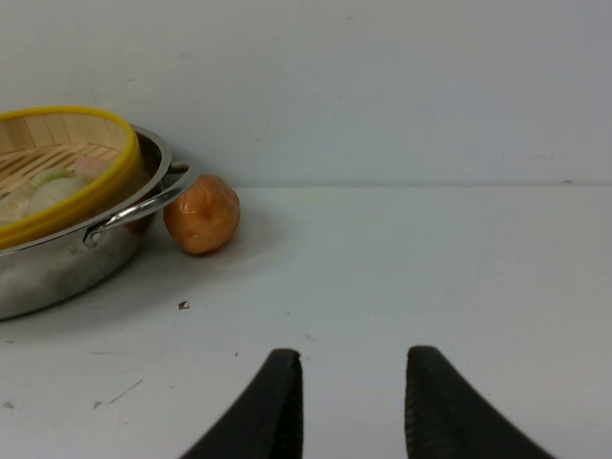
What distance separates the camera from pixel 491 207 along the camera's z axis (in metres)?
0.550

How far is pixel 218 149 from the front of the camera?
2.055ft

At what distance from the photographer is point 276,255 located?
0.502 m

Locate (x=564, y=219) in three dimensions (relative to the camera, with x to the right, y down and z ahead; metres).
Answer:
(0.236, -0.009, 0.519)

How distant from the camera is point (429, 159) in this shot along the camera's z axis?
59.5 cm

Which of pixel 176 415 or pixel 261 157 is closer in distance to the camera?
pixel 176 415

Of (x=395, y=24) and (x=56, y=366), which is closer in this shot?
(x=56, y=366)

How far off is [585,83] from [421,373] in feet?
1.695

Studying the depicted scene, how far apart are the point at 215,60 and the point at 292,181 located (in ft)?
0.483

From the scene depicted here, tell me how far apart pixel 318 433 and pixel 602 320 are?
216 mm

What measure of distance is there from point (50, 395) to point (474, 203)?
0.399m

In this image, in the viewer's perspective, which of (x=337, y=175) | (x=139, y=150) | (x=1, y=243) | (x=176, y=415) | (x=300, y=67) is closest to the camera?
(x=176, y=415)

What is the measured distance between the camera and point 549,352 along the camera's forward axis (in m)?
0.369

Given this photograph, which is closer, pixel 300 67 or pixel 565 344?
pixel 565 344

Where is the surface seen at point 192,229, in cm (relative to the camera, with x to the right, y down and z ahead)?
(-9.4, 0.0, 48.3)

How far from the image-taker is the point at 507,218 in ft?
1.738

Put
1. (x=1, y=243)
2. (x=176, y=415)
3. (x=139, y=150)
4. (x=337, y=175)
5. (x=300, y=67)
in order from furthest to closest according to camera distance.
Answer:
(x=337, y=175)
(x=300, y=67)
(x=139, y=150)
(x=1, y=243)
(x=176, y=415)

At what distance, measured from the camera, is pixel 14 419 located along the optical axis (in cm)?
35.8

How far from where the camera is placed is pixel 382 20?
0.525 meters

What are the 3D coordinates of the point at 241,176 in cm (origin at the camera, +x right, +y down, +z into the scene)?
(-7.0, -5.8, 64.1)

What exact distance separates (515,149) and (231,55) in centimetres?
29.5

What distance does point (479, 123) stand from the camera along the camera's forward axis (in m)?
0.566

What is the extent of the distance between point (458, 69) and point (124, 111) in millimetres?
340
